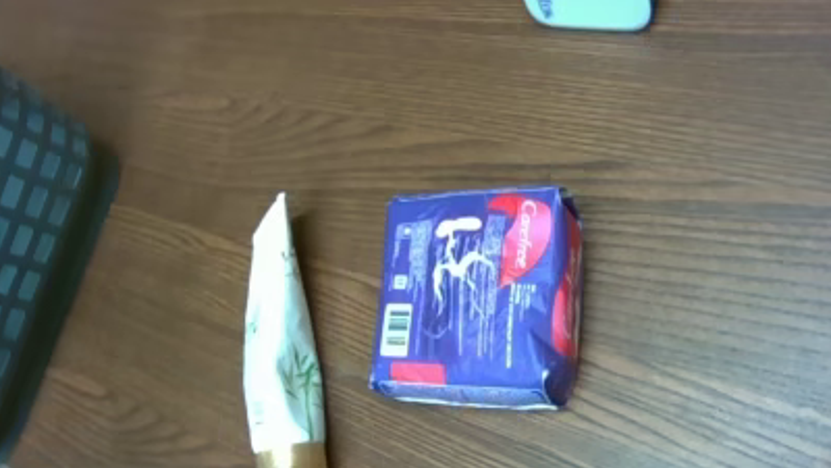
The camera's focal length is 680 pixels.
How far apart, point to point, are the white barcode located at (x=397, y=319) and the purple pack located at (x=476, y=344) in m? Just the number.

0.058

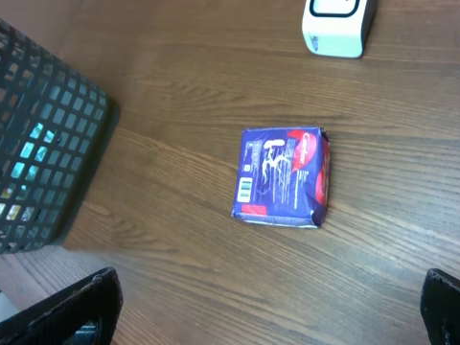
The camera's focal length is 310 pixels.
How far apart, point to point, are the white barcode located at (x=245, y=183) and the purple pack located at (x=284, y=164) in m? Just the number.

0.062

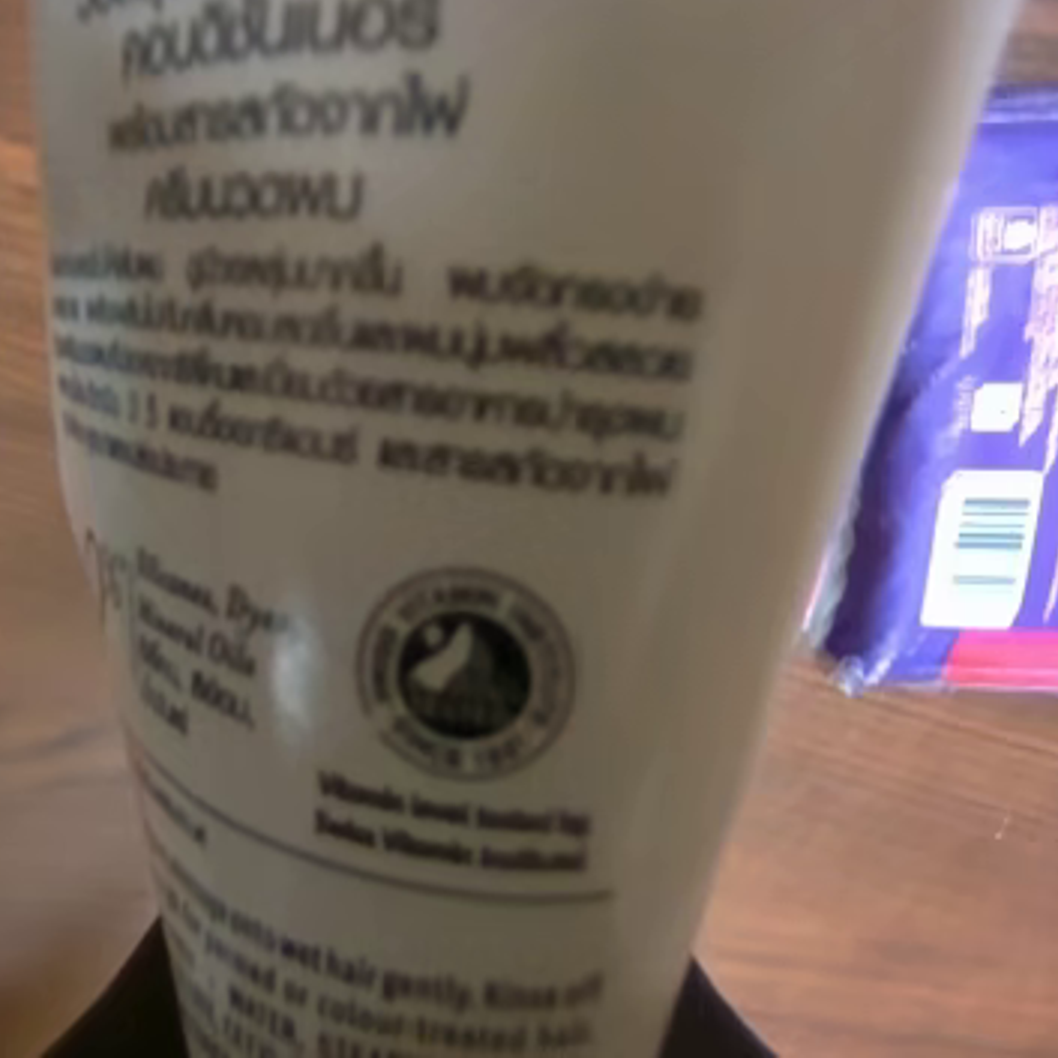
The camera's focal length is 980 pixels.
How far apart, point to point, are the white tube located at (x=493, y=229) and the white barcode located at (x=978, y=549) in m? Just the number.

0.196

